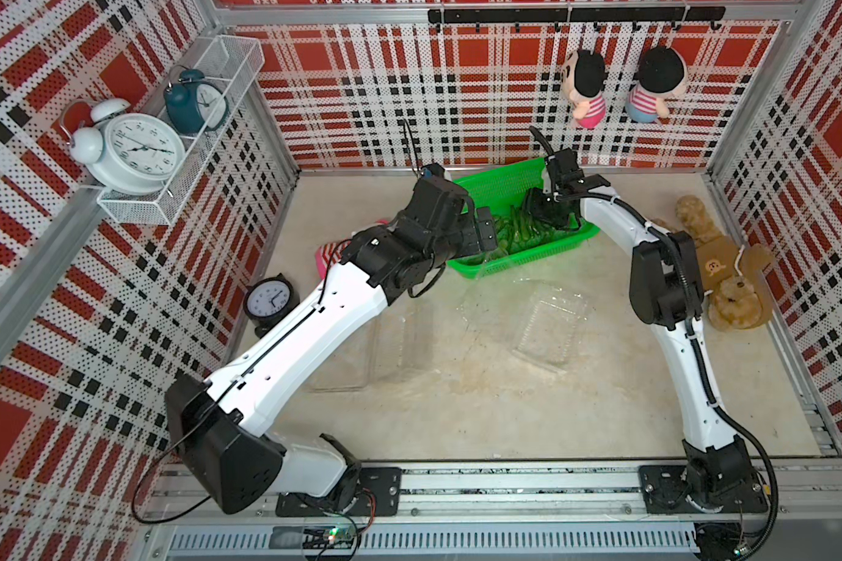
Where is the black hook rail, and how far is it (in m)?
(514, 16), 0.898 m
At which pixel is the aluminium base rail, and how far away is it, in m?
(449, 517), 0.735 m
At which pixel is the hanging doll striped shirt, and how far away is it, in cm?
(662, 73), 94.0 cm
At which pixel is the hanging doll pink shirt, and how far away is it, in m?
(584, 71), 0.966 m
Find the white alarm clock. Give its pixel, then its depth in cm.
(123, 152), 62.3 cm
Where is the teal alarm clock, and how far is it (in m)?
(195, 105), 0.723 m
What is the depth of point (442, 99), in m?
1.123
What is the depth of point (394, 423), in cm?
82.9
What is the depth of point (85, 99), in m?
0.637
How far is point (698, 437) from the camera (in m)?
0.660
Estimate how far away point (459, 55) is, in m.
1.019
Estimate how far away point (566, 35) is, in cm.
98.6
